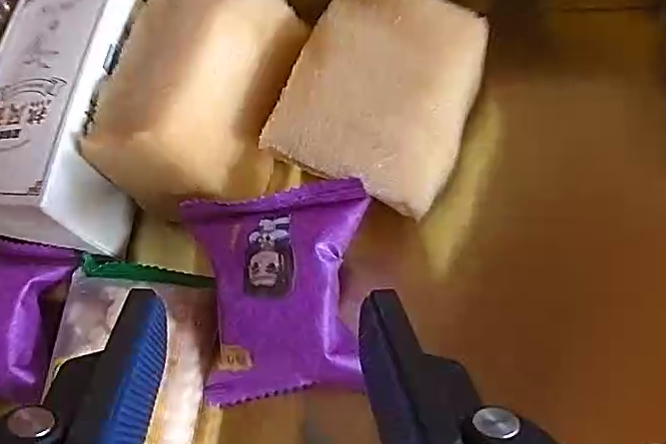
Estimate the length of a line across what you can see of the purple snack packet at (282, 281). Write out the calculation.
True size: about 5.5 cm
Edges: (273, 195), (295, 389)
Size in the image = sqrt((295 - 273)^2 + (389 - 195)^2) = 195 px
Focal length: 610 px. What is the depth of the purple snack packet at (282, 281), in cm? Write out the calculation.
Distance = focal length * true size / size in the image = 610 * 5.5 / 195 = 17.2 cm
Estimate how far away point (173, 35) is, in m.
0.20
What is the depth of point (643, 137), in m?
0.17
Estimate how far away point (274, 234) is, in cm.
16.6
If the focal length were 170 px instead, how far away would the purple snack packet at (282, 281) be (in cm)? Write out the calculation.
Distance = focal length * true size / size in the image = 170 * 5.5 / 195 = 4.8 cm
